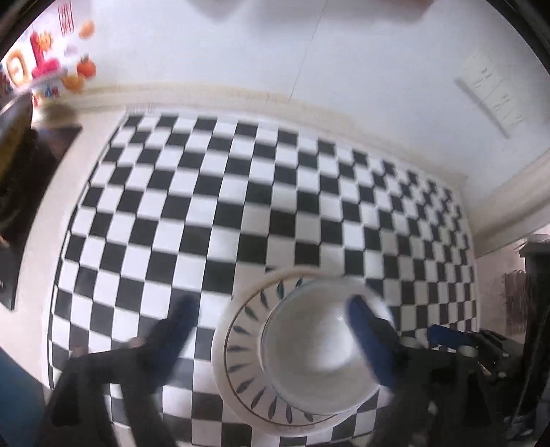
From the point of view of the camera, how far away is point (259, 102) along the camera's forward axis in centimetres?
39.9

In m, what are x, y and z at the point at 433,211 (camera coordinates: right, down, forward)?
(0.396, -0.035, 0.451)

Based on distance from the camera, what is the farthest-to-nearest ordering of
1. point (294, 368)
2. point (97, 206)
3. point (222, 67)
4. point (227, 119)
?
point (227, 119)
point (222, 67)
point (97, 206)
point (294, 368)

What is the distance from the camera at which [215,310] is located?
0.259m

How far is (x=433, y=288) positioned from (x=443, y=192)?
0.307 metres

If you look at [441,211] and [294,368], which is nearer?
[294,368]

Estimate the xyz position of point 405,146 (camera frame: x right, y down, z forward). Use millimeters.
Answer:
(316, -191, 450)

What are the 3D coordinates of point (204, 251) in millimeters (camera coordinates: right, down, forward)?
(-95, 38, 288)

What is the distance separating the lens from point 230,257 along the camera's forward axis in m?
0.294

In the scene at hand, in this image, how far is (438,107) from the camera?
32.0cm

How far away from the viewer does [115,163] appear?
30.4 cm

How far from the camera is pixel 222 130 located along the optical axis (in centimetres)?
38.3

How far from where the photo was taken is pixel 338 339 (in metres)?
0.159

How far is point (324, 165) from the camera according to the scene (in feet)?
1.331

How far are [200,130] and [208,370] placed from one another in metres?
0.391

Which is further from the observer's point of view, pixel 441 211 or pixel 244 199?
pixel 441 211

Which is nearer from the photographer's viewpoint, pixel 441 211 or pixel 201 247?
pixel 201 247

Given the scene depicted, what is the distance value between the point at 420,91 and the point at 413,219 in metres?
0.273

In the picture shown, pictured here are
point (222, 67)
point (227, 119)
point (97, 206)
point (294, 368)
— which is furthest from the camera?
point (227, 119)

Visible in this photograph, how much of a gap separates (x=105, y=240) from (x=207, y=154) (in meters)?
0.216

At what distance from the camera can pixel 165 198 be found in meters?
0.304

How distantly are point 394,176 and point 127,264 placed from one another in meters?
0.545

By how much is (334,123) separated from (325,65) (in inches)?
5.52
